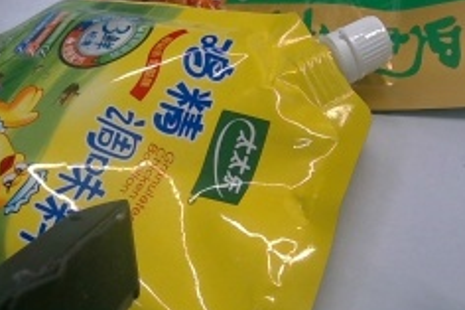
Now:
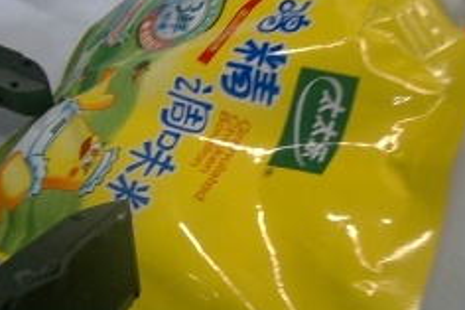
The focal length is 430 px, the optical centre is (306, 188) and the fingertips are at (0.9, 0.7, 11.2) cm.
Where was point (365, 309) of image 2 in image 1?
out of view
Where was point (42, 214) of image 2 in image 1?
out of view
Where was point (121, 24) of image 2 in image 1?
[42, 35]
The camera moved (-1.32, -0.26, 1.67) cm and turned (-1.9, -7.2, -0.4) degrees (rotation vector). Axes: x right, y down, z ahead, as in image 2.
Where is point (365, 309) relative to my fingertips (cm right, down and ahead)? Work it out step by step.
In image 1: out of view, so can't triangulate
Estimated depth ≈ 11.3 cm
Right of the camera = (x - centre x) · depth / focal length = (365 - 306) · 11.3 / 430 = 1.6 cm
Down from the camera = (y - centre y) · depth / focal length = (309 - 188) · 11.3 / 430 = 3.2 cm
From the fingertips = (right, down, depth) - fingertips = (1.6, 3.2, 11.3) - (0.9, 0.7, 11.2) = (0.7, 2.5, 0.1) cm
Between the fingers? no
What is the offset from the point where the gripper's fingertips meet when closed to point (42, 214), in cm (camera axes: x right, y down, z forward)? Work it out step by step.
In image 1: out of view, so can't triangulate
Estimated depth ≈ 15.0 cm
Right of the camera = (x - centre x) · depth / focal length = (42 - 306) · 15.0 / 430 = -9.2 cm
Down from the camera = (y - centre y) · depth / focal length = (214 - 188) · 15.0 / 430 = 0.9 cm
From the fingertips = (right, down, depth) - fingertips = (-9.2, 0.9, 15.0) - (0.9, 0.7, 11.2) = (-10.1, 0.2, 3.8) cm
Between the fingers? no
